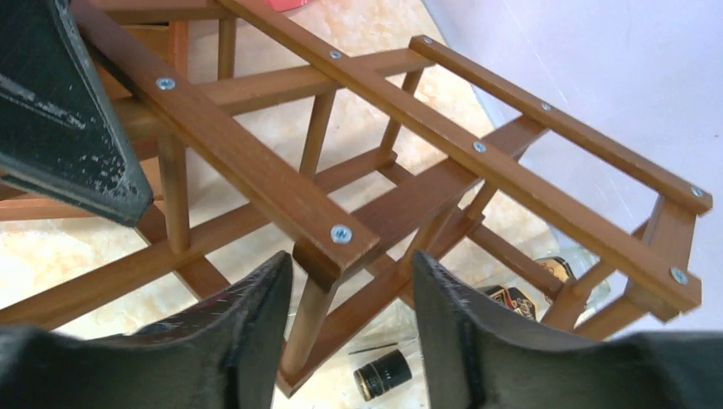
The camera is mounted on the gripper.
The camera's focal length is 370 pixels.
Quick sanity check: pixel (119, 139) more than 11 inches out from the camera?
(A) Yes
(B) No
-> B
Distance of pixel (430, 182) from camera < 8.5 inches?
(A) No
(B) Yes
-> B
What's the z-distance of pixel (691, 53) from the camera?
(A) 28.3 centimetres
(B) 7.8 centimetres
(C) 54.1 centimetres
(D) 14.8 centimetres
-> A
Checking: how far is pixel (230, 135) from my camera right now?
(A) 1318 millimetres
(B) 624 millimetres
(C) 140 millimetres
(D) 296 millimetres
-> C
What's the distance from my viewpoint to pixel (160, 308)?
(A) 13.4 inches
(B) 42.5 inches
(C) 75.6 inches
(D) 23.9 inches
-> A
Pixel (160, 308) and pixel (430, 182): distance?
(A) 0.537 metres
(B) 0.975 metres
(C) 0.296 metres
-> C
